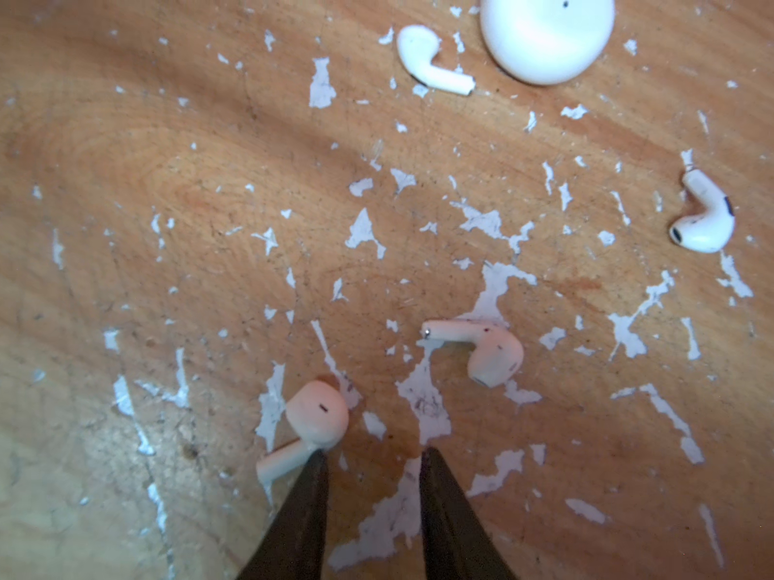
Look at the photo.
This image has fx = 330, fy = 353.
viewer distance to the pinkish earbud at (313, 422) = 98 mm
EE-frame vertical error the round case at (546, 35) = up: 108 mm
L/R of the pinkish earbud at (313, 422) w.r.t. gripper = left
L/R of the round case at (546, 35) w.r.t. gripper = right
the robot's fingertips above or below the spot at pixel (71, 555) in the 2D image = above
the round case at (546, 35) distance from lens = 114 mm
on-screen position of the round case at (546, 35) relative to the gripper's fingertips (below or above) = above
